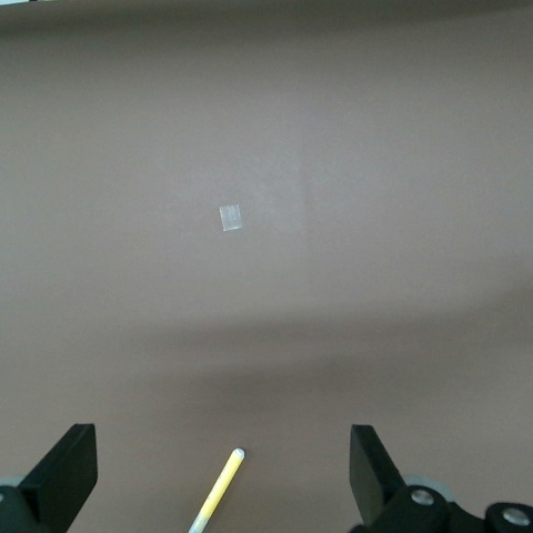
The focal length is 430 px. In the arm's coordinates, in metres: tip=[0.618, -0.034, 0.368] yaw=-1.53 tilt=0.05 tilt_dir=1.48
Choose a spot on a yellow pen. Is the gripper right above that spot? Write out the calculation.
Yellow pen: pixel (237, 458)
Spot straight below the gripper: (259, 296)
Error right in the image ≈ -0.032 m
Error up in the image ≈ -0.204 m
Image right, in the arm's axes = (cos(yaw), sin(yaw)) = (cos(-1.53), sin(-1.53)) = (0.041, -0.999)
Image up, in the arm's axes = (-sin(yaw), cos(yaw)) = (0.999, 0.041)
Move = error right × image right + error up × image up = -0.032 × (0.041, -0.999) + (-0.204) × (0.999, 0.041) = (-0.205, 0.024) m
New position = tip + move = (0.618, -0.034) + (-0.205, 0.024) = (0.413, -0.010) m
Distance to move = √((-0.205)² + 0.024²) = 0.206 m
Lined up (within 0.02 m)? 0.206 ≥ 0.02, so no
